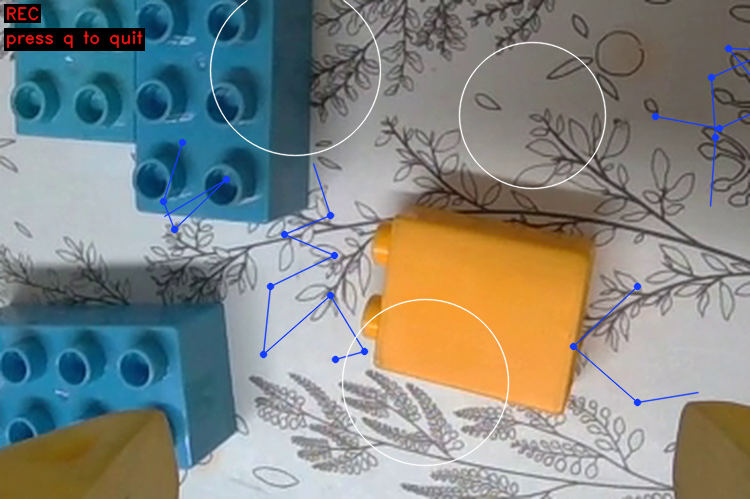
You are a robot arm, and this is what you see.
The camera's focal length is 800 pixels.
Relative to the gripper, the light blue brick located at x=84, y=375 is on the left.
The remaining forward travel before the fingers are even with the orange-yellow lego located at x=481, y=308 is 5.3 centimetres.
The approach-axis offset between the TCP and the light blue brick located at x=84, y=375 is 6.7 centimetres.
